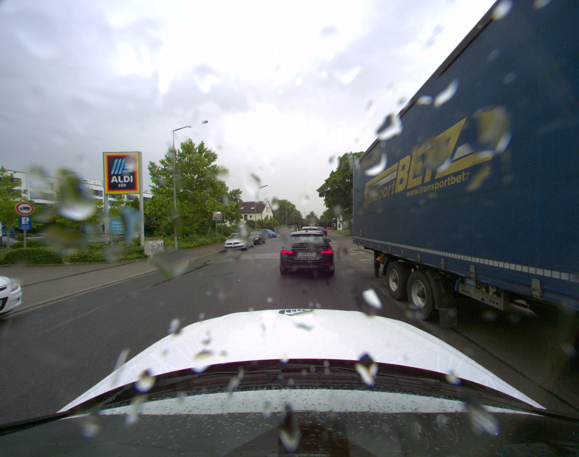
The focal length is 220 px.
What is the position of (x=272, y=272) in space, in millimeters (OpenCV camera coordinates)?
(-618, 1313, 6340)

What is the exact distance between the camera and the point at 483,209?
7.36 ft

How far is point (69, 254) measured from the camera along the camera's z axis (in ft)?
33.4

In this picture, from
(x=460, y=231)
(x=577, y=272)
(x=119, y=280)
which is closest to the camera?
(x=577, y=272)

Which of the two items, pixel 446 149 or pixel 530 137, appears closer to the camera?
pixel 530 137

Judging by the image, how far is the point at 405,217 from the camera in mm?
3926

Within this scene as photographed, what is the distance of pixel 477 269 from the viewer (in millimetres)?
2325

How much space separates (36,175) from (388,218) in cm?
9460

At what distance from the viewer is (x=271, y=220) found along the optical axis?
59286 mm

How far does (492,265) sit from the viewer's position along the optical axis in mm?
2166

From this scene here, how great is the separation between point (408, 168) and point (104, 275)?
10600 mm

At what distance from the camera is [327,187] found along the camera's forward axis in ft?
101

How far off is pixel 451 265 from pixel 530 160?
1386 millimetres

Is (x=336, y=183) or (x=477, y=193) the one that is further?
(x=336, y=183)

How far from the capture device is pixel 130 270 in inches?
363

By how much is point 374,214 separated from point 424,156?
2.33 m

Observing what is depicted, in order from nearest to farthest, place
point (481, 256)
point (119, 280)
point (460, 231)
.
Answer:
1. point (481, 256)
2. point (460, 231)
3. point (119, 280)

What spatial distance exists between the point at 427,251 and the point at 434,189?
897 millimetres

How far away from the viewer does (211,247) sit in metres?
19.5

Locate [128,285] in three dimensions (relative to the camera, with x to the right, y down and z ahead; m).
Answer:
(-4.98, 1.72, 6.53)

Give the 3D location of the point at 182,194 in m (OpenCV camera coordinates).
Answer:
(-11.69, -3.37, 22.73)

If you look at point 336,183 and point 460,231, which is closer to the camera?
point 460,231

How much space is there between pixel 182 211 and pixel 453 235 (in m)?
21.1
